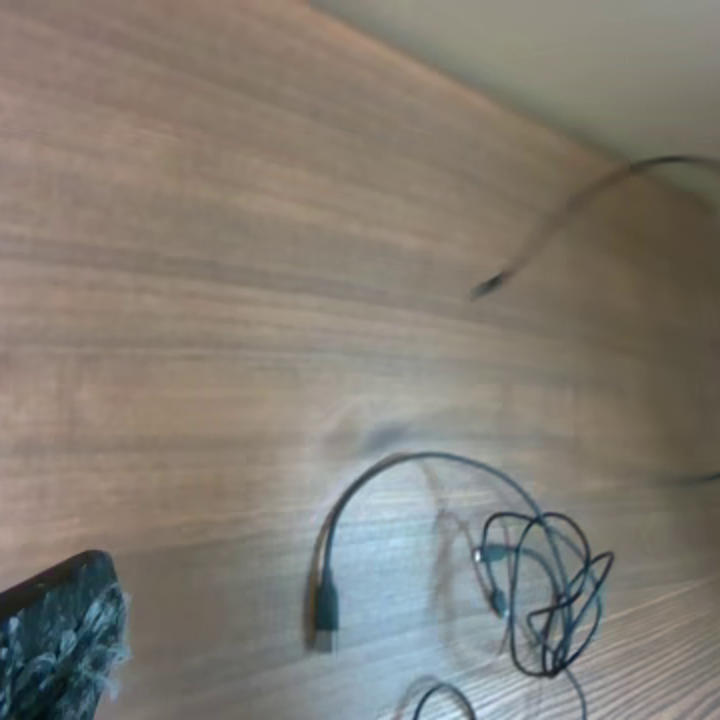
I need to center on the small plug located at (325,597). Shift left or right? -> left
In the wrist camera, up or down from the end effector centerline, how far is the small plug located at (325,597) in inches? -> down 9.3in
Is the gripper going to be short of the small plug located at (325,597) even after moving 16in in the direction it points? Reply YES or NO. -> NO
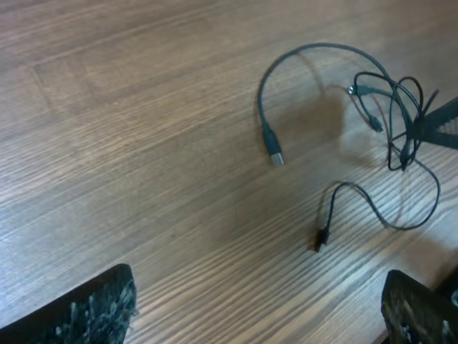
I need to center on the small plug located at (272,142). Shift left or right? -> right
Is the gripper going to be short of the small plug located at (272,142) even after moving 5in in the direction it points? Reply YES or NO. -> YES
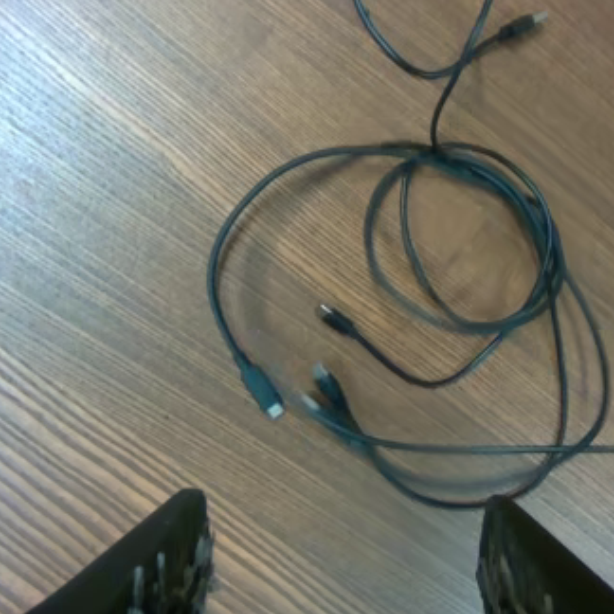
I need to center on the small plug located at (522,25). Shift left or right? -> right
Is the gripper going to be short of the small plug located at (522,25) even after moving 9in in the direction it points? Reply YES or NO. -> YES
